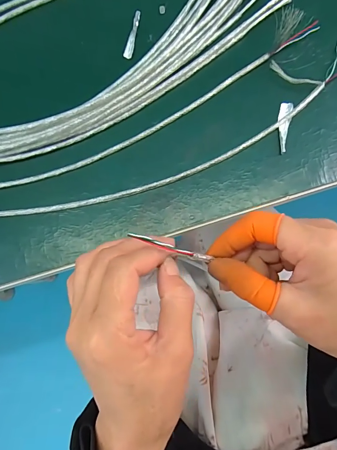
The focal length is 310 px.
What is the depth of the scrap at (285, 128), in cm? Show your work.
Edges: (290, 102), (281, 154)
Physical span ≈ 4.4 cm
Span in the image = √((290 - 281)² + (154 - 102)²) = 53 px
Depth = focal length · physical span / span in the image = 310 · 4.4 / 53 = 25.7 cm
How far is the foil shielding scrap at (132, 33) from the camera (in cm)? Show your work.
Edges: (140, 10), (126, 59)
Physical span ≈ 4.7 cm
Span in the image = √((140 - 126)² + (59 - 10)²) = 51 px
Depth = focal length · physical span / span in the image = 310 · 4.7 / 51 = 28.6 cm
